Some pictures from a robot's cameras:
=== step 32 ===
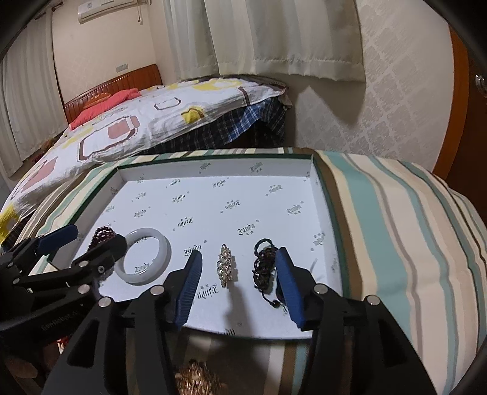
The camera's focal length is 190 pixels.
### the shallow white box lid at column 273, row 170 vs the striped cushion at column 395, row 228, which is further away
shallow white box lid

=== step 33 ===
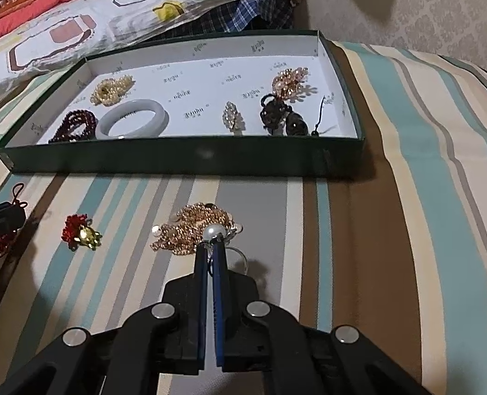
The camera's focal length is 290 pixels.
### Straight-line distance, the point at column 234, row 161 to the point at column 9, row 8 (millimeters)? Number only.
2425

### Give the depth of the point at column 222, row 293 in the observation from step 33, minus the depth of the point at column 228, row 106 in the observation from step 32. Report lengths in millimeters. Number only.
-559

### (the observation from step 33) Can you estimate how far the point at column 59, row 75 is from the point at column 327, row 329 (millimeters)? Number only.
542

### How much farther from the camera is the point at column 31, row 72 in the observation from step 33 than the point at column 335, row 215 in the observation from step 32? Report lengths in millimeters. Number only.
322

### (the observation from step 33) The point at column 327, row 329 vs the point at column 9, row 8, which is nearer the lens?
point at column 327, row 329

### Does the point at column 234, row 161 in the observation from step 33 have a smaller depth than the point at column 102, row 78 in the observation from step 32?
yep

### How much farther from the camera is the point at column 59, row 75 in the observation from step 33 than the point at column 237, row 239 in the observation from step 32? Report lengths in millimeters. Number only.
212

